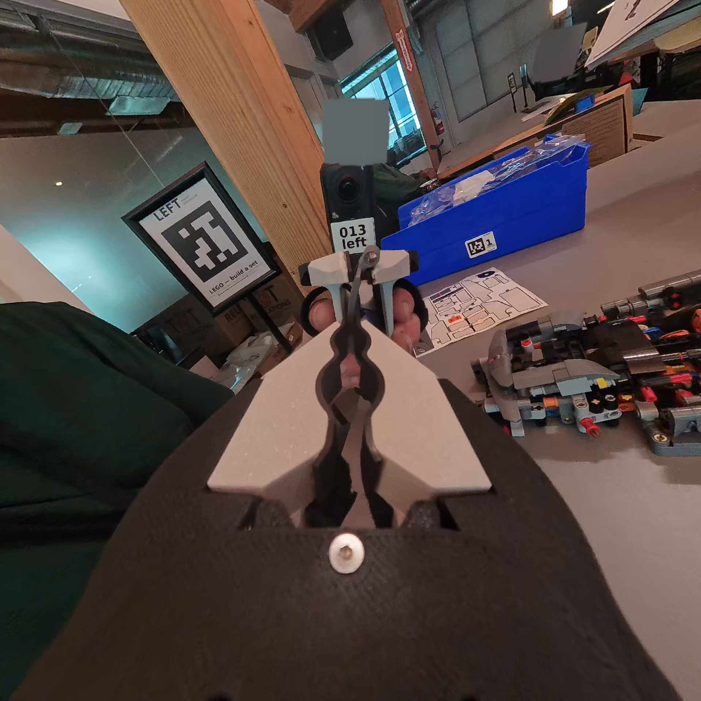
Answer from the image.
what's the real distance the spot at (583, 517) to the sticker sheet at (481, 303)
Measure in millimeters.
268mm.
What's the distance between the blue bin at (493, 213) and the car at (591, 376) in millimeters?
324mm.
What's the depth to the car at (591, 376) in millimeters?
180mm.
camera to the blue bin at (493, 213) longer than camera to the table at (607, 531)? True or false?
True.
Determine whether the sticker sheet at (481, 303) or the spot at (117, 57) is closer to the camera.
The sticker sheet at (481, 303).
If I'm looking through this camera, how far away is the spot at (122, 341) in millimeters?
357mm.
